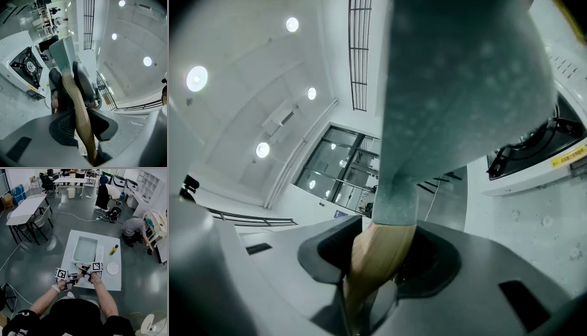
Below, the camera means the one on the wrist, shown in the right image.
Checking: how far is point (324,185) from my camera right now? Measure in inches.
Depth: 162.3in.
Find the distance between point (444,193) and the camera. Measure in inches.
I'd estimate 64.8in.
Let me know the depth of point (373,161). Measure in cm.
I'd estimate 463.2cm.
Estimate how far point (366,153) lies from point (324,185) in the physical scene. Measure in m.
My estimate is 2.232m.
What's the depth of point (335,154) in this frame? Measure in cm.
463.5cm from the camera.
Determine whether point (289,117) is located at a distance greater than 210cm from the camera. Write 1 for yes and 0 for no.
1
